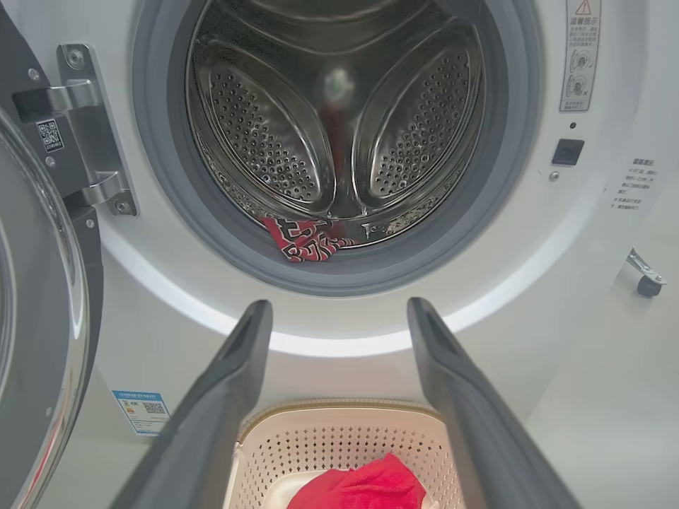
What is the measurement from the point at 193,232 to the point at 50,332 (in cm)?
14.6

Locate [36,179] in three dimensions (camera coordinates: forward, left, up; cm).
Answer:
(13.4, 12.5, 3.1)

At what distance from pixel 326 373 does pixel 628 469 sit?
0.49 meters

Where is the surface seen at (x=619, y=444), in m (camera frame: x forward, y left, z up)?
(0.528, -0.435, -0.296)

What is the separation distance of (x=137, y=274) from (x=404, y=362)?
0.28m

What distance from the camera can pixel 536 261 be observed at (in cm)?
31.7

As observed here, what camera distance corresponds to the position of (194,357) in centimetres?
36.7

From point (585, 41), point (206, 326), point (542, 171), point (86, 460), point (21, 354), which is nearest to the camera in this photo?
point (21, 354)

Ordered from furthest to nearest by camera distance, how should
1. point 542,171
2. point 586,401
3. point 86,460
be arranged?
point 586,401
point 86,460
point 542,171

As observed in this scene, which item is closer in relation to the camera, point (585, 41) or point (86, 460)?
point (585, 41)

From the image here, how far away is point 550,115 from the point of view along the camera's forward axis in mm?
256

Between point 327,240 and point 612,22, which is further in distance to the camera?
point 327,240

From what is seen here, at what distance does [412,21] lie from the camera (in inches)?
16.81

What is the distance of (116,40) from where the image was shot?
225mm

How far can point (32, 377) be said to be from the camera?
193 mm

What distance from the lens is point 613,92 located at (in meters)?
0.24

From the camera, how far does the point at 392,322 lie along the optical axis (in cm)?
36.7

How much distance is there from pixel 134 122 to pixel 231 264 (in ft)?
0.47

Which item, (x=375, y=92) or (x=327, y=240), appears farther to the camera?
(x=375, y=92)

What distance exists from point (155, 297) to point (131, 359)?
103mm

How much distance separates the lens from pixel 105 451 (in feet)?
1.50

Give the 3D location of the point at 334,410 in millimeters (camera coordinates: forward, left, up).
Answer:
(403, 6, -184)
